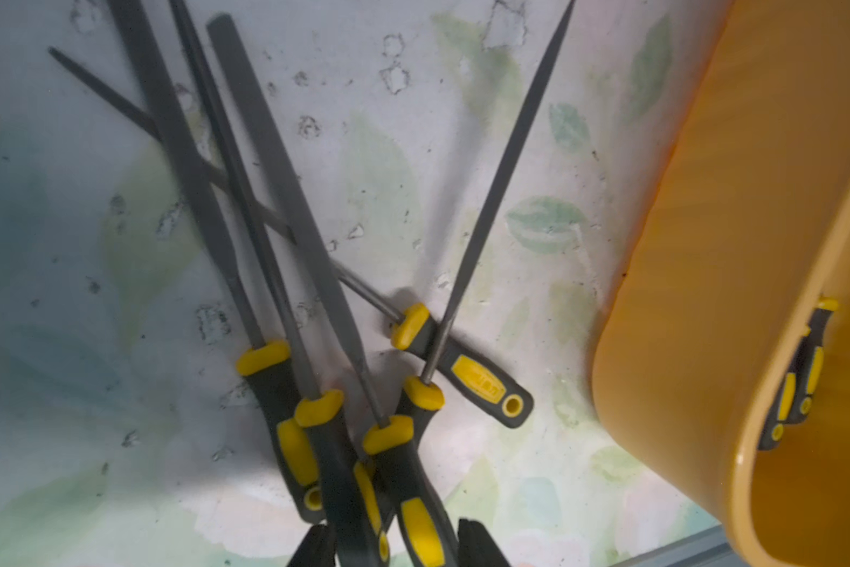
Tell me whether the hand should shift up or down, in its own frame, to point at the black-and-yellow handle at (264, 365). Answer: up
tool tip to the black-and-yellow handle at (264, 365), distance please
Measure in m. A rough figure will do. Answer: 0.06 m
